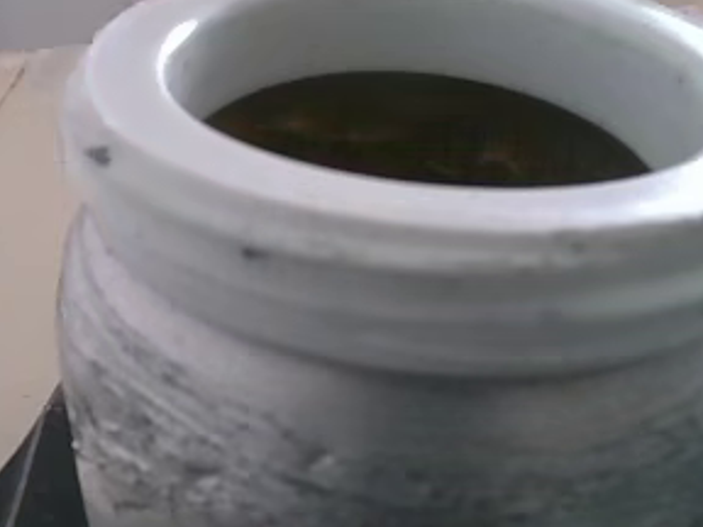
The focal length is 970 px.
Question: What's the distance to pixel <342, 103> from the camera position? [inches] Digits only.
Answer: 2.7

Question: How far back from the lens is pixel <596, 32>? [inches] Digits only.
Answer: 2.6

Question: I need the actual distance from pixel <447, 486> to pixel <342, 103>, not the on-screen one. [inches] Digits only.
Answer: 1.2

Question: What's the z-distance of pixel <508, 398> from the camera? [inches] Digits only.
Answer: 2.0

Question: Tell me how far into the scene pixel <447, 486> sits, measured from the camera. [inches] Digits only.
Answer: 2.1

